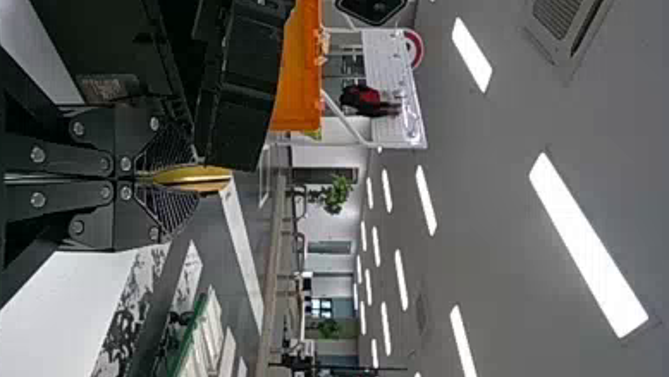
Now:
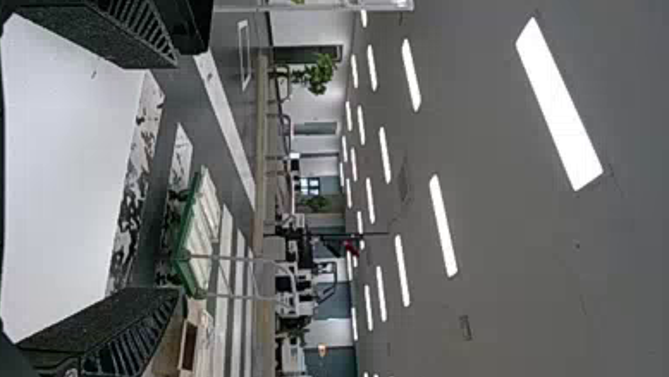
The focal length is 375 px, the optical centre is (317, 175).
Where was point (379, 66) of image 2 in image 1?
[393, 189]
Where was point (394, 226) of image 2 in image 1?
[413, 361]
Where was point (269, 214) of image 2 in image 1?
[276, 340]
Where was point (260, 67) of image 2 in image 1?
[278, 186]
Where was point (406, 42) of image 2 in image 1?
[420, 169]
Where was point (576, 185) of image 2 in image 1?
[620, 331]
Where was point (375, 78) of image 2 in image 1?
[390, 200]
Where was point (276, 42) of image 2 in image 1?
[295, 163]
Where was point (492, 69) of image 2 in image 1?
[508, 199]
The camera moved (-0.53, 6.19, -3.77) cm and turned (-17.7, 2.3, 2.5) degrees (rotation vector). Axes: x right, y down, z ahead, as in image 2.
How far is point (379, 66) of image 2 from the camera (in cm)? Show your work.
Same point in image 1: (393, 189)
Lens distortion: small
Corrected for the turn = (393, 189) rotated by (17.7, -2.3, -2.5) degrees = (378, 68)
Disparity in y = 68 - 66 = 2 px, too small to triangulate
Depth ≈ 827.9 cm
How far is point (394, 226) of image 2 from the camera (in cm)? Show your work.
Same point in image 1: (413, 361)
Lens distortion: small
Corrected for the turn = (413, 361) rotated by (17.7, -2.3, -2.5) degrees = (394, 228)
Disparity in y = 228 - 226 = 2 px, too small to triangulate
Depth ≈ 732.1 cm
